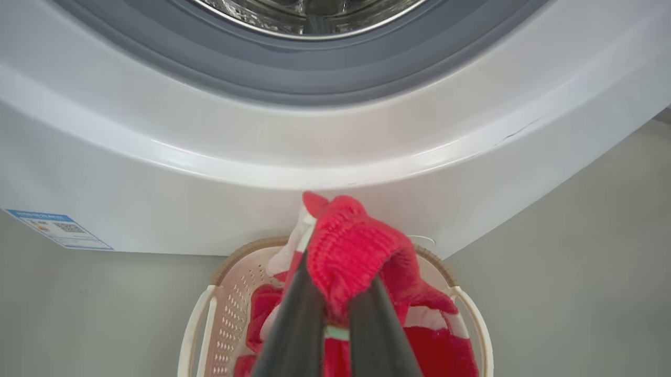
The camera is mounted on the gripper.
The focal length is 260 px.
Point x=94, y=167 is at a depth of 8.7 inches.
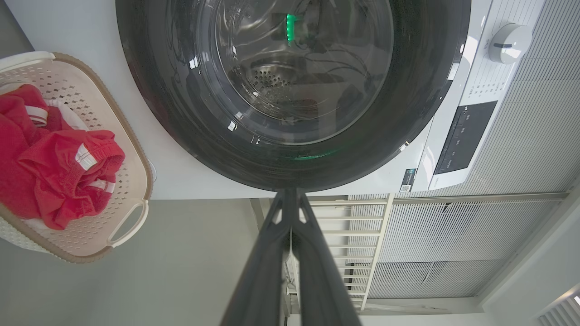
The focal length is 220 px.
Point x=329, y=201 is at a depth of 72.7 inches.
